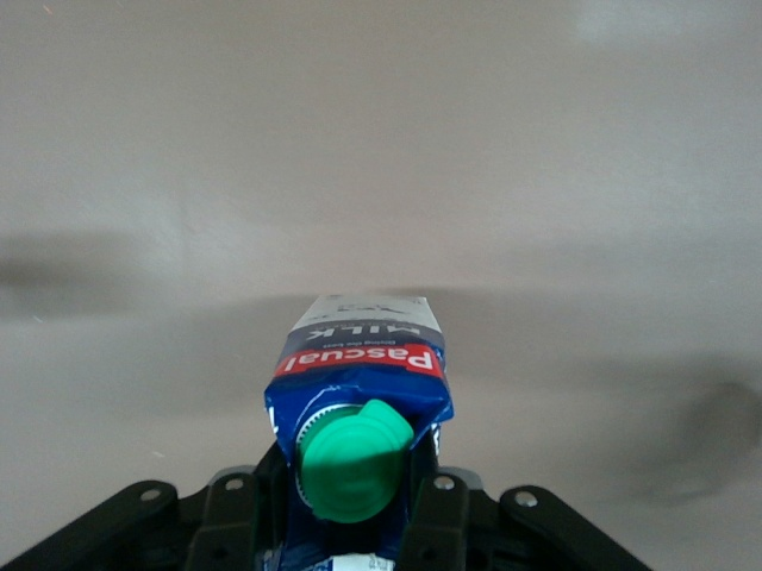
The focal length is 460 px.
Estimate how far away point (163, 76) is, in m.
0.389
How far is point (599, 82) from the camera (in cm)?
39.4
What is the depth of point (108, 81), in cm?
38.9
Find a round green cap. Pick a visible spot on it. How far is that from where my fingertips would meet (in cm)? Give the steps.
Where the fingertips would meet: pixel (355, 464), depth ≈ 16.4 cm
Round green cap: pixel (354, 462), depth ≈ 12.9 cm
Forward = object depth - fingertip depth = 12.9 - 16.4 = -3.5 cm
Right of the fingertips ≈ 0.2 cm
Down from the fingertips ≈ -1.4 cm
Total distance = √(forward² + right² + down²) = √((-3.5)² + 0.2² + (-1.4)²) = 3.8 cm
